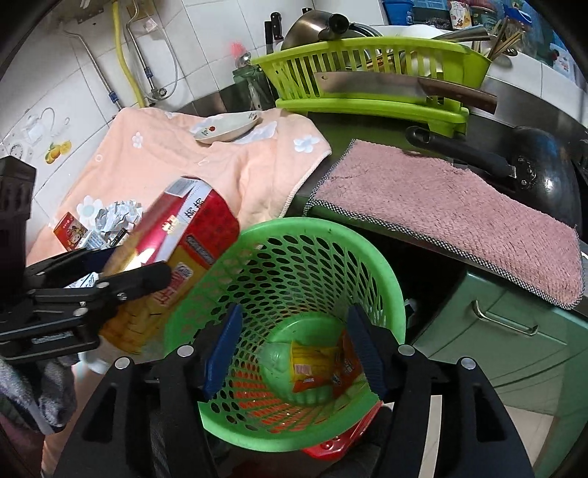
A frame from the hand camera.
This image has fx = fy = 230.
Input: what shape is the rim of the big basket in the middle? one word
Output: round
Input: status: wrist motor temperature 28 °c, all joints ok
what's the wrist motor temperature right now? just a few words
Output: 28 °c
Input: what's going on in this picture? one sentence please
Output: a black gripper reaches toward a round green basket with a packet inside, while another black gripper on the left holds a red and yellow package in a kitchen.
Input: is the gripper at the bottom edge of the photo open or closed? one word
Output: open
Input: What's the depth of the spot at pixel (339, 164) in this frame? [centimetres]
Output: 29.0 cm
